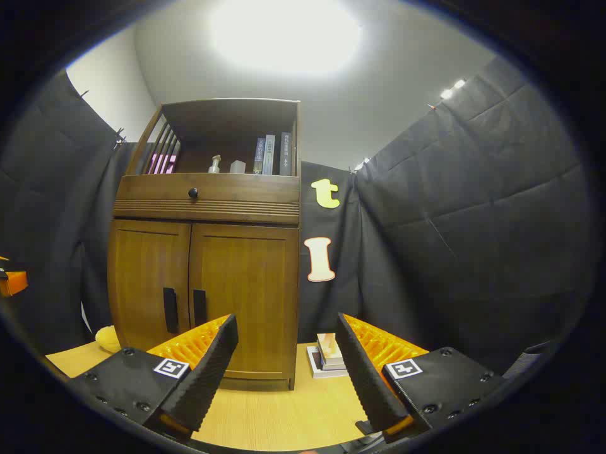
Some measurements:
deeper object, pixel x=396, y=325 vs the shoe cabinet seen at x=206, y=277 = Pixel x=396, y=325
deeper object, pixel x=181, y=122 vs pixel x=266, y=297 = Pixel x=181, y=122
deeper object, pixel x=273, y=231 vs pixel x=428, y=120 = Pixel x=428, y=120
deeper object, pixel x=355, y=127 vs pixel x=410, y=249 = Pixel x=355, y=127
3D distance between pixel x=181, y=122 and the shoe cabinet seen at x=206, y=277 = 789 mm
